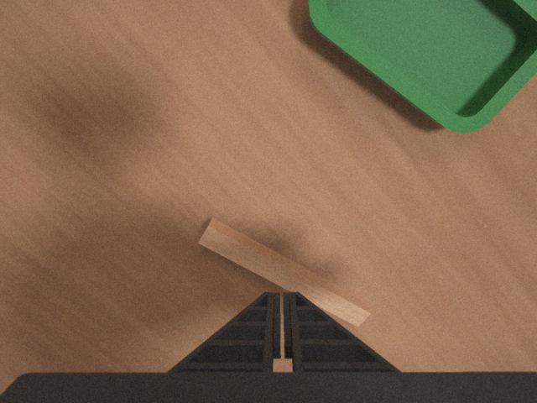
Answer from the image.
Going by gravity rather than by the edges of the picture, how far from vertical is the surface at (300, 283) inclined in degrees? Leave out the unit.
90
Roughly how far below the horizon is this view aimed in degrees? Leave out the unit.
66
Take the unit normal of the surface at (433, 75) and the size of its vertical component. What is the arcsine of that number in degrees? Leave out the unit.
90
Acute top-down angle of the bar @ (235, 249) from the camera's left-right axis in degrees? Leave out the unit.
30
